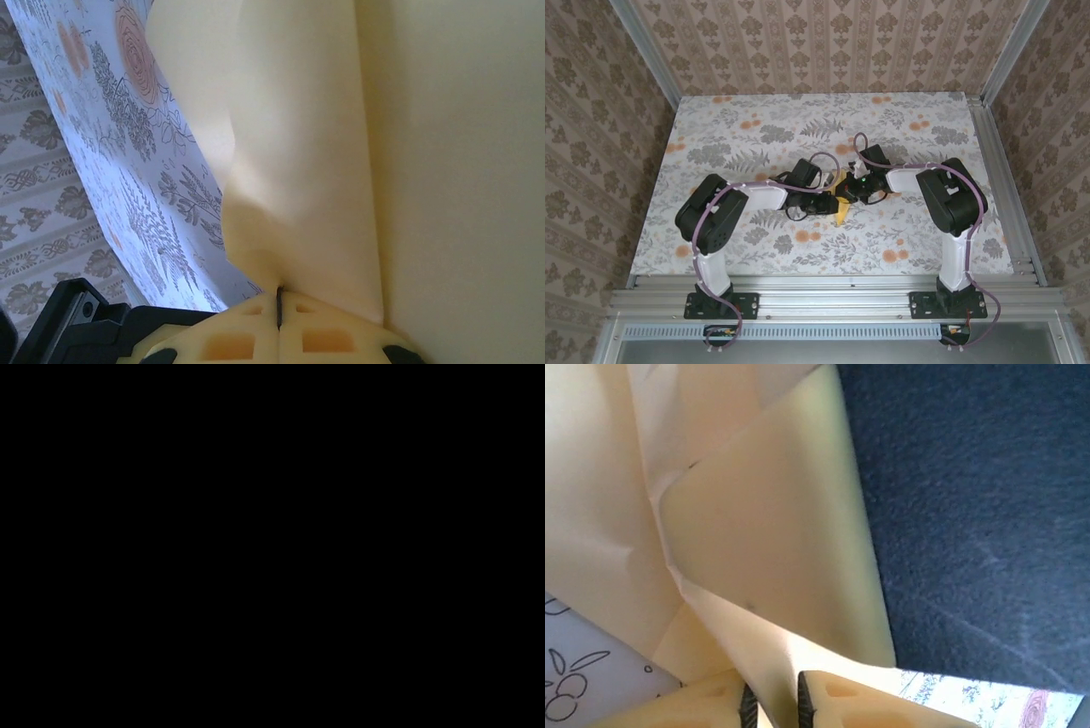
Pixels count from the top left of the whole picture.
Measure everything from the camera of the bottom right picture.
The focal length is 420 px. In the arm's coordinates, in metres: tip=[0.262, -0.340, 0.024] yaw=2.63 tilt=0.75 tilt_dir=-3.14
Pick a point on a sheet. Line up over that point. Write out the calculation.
Sheet: at (764, 653)
Going straight down, the gripper lands at: (777, 688)
Error right in the image ≈ -0.003 m
Error up in the image ≈ 0.010 m
Image right, in the arm's axes = (cos(yaw), sin(yaw)) = (cos(2.63), sin(2.63)) = (-0.872, 0.490)
Image up, in the arm's axes = (-sin(yaw), cos(yaw)) = (-0.490, -0.872)
Move = error right × image right + error up × image up = -0.003 × (-0.872, 0.490) + 0.010 × (-0.490, -0.872) = (-0.002, -0.010) m
New position = tip + move = (0.262, -0.340) + (-0.002, -0.010) = (0.260, -0.350) m
Length of the move = √((-0.002)² + (-0.010)²) = 0.010 m
Already lined up (within 0.02 m)? 0.010 < 0.02, so yes
